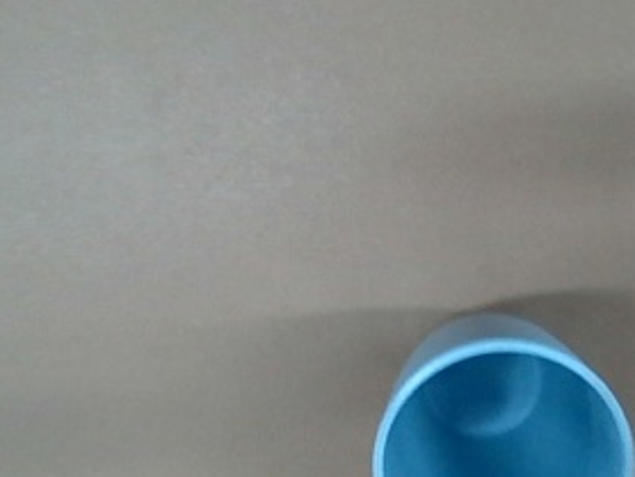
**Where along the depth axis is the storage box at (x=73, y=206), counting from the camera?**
I can't find the storage box in this picture.

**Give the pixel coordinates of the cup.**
(x=503, y=466)

